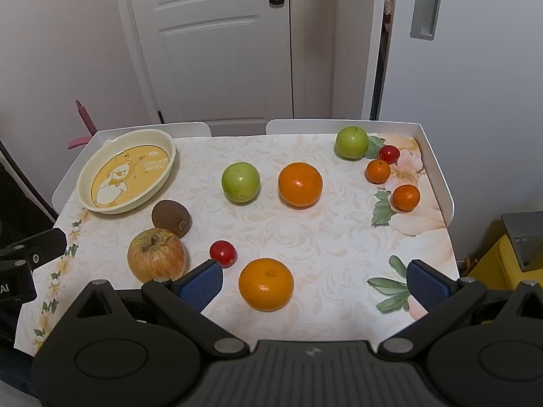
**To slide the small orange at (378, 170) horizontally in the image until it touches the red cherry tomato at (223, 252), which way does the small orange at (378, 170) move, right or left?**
Left.

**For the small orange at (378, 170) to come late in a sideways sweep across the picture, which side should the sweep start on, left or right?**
Left.

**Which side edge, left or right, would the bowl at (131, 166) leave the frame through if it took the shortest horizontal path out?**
Left.

